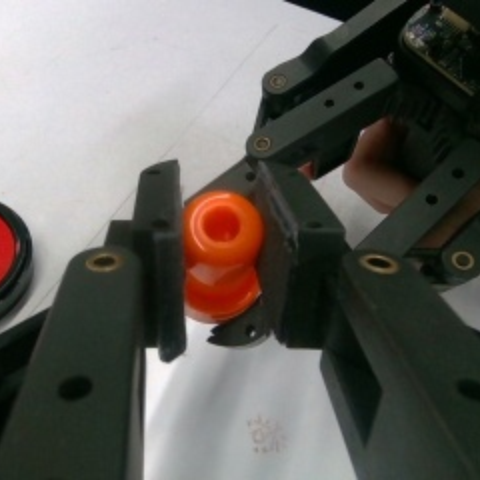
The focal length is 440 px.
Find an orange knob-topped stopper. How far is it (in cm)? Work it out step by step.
Position in the image: (221, 221)
Edge pixels: (224, 193), (224, 321)
Apparent size = 321 - 193 = 128 px
Real size ≈ 3.1 cm
Distance = focal length × real size / apparent size = 440 × 3.1 / 128 = 10.7 cm
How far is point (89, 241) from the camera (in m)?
0.210
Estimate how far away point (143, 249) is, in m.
0.081
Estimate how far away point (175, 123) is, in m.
0.280
